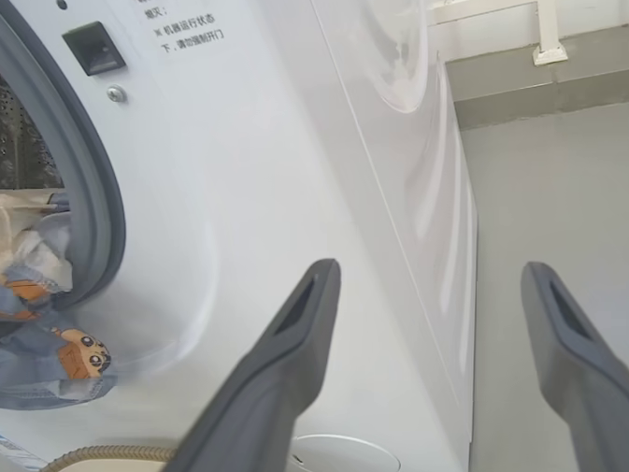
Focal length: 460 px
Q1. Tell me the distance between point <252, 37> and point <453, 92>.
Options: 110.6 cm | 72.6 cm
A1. 72.6 cm

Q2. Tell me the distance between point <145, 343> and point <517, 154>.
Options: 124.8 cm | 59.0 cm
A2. 59.0 cm

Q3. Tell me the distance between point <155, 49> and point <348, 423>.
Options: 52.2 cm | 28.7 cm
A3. 28.7 cm

